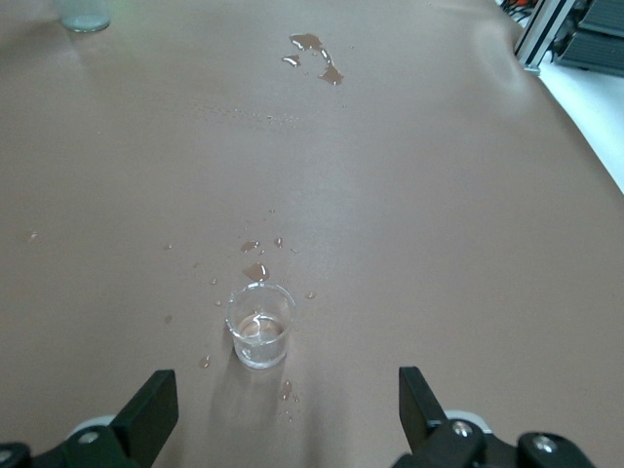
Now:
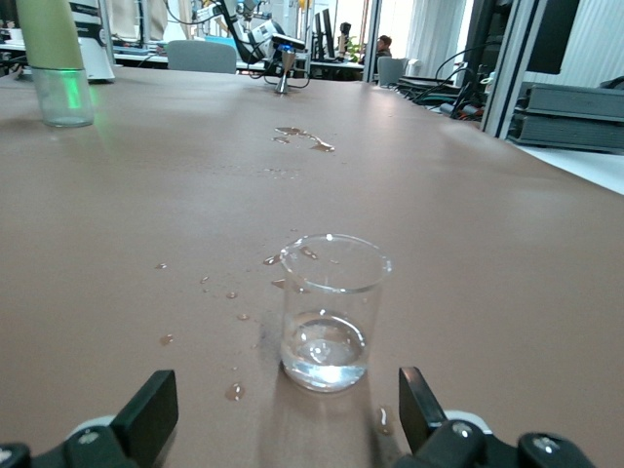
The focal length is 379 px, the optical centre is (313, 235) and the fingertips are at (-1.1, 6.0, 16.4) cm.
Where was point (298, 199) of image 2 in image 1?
[286, 167]
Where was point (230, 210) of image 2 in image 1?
[225, 179]
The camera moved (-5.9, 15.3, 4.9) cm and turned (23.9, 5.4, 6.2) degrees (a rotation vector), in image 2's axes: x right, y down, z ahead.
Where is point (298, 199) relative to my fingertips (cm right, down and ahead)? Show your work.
In image 1: (286, 167)
Lens distortion: small
Corrected for the turn = (286, 167) rotated by (-23.9, -5.4, -6.2) degrees = (250, 333)
Shift in y = 333 - 199 = 134 px
Pixels from centre = 333 - 235 = 98 px
Depth = (focal length * move down - pixels from centre * move ahead) / shift = (379 * 15.3 - 98 * 4.9) / 134 = (5798.7 - 480.2) / 134 = 5318.5 / 134 = 39.7 cm
Right of the camera = (x - centre x) * depth / focal length = (298 - 313) * 39.7 / 379 = -1.6 cm
Down from the camera = (y - centre y) * depth / focal length = (199 - 235) * 39.7 / 379 = -3.8 cm
From the fingertips = (right, down, depth) - fingertips = (-1.6, -3.8, 39.7) - (-1.1, 6.0, 16.4) = (-0.5, -9.8, 23.3) cm
Between the fingers? no
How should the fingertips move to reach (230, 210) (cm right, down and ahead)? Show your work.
In image 1: (225, 179)
Lens distortion: small
Corrected for the turn = (225, 179) rotated by (-23.9, -5.4, -6.2) degrees = (185, 353)
Shift in y = 353 - 210 = 143 px
Pixels from centre = 353 - 235 = 118 px
Depth = (focal length * move down - pixels from centre * move ahead) / shift = (379 * 15.3 - 118 * 4.9) / 143 = (5798.7 - 578.2) / 143 = 5220.5 / 143 = 36.5 cm
Right of the camera = (x - centre x) * depth / focal length = (230 - 313) * 36.5 / 379 = -8.0 cm
Down from the camera = (y - centre y) * depth / focal length = (210 - 235) * 36.5 / 379 = -2.4 cm
From the fingertips = (right, down, depth) - fingertips = (-8.0, -2.4, 36.5) - (-1.1, 6.0, 16.4) = (-6.9, -8.4, 20.1) cm
Between the fingers? no
